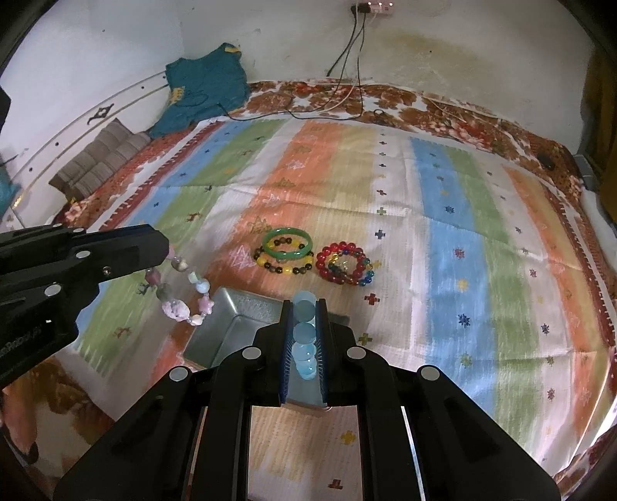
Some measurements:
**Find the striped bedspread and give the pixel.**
444,200

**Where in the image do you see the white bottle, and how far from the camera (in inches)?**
I'd need a view that shows the white bottle, and this one doesn't.

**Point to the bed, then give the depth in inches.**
482,385, 7.9 inches

